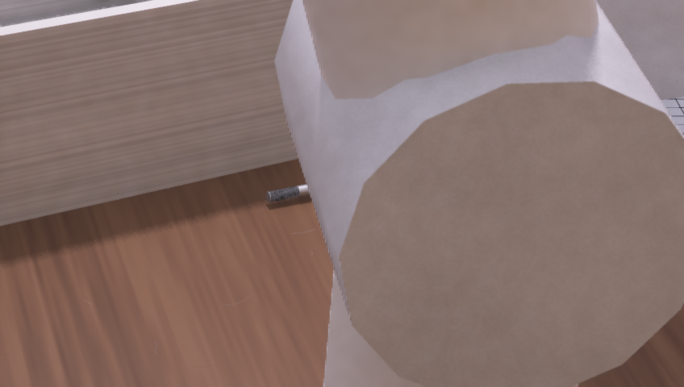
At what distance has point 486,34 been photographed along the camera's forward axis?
0.440m

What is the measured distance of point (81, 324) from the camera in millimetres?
761

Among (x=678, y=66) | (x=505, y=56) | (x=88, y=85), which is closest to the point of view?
(x=505, y=56)

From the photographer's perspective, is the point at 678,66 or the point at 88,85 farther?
the point at 678,66

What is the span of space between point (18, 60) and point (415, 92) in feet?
1.207

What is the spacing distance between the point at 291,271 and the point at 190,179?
0.077m

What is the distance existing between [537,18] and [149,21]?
38.0 cm

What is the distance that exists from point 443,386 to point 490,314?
0.86 inches

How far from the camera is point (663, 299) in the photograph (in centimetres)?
47.0

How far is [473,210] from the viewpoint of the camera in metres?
0.448

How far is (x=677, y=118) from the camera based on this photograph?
36.77 inches

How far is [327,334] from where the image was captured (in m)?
0.768

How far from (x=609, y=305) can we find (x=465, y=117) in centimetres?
6.5

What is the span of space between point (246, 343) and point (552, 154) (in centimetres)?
33.2

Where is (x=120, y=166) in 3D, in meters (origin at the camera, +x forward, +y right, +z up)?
(0.832, -0.091, 0.011)

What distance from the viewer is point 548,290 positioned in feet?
1.519

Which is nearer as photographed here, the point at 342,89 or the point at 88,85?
the point at 342,89

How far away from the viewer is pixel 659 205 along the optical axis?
17.96 inches

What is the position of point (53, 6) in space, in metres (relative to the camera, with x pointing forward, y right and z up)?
(0.977, -0.139, 0.091)

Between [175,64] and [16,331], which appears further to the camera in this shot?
[175,64]

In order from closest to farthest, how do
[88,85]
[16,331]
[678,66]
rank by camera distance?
[16,331], [88,85], [678,66]

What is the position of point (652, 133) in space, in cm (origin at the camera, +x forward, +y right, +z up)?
(44.6, 6.9, 1.3)

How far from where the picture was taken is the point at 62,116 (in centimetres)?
80.5
